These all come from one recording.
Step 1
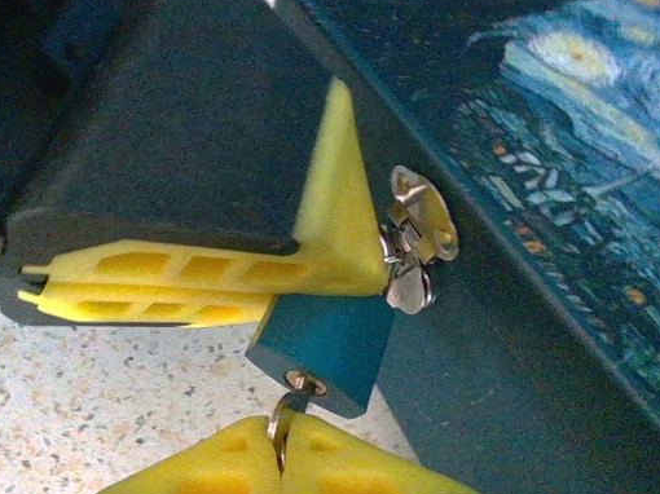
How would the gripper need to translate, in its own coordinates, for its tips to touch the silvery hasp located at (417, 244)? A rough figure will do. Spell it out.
three centimetres right; three centimetres up; three centimetres forward
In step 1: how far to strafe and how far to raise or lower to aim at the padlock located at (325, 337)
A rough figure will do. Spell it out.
one centimetre right; two centimetres up
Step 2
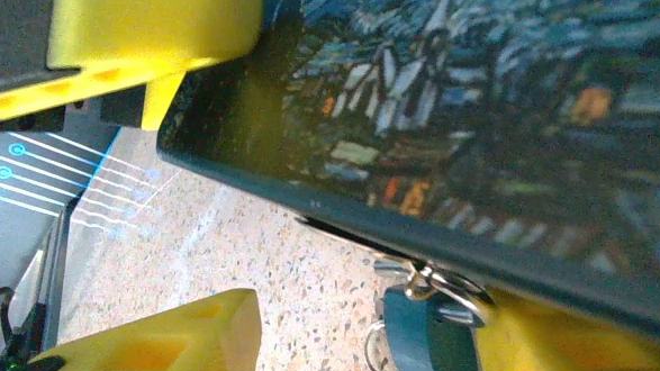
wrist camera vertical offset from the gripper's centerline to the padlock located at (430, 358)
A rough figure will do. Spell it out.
one centimetre down
